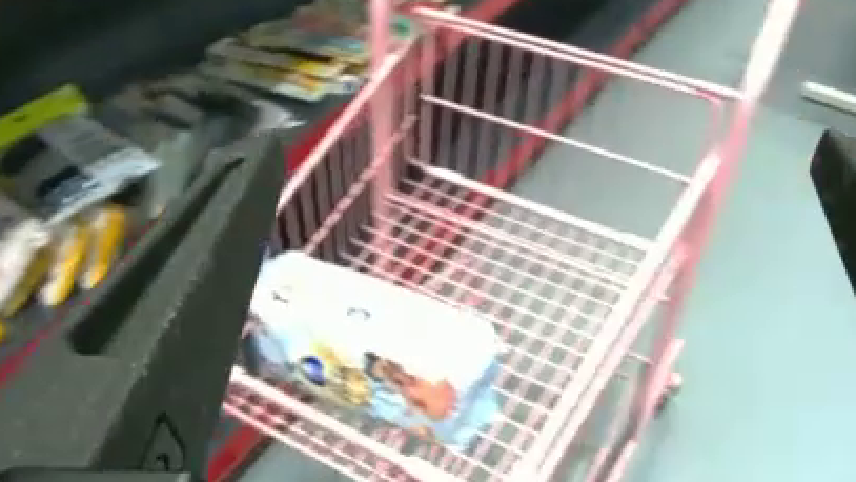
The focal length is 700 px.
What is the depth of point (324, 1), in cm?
130.8
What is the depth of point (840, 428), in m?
1.242
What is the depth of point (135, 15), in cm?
105.4
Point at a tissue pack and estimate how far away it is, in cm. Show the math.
Location: (394, 354)
Opposite edges: (355, 407), (400, 287)
Apparent span = √((400 - 355)² + (407 - 287)²) = 128 px
Real span ≈ 11.2 cm
Depth = focal length × real span / apparent span = 700 × 11.2 / 128 = 61.2 cm
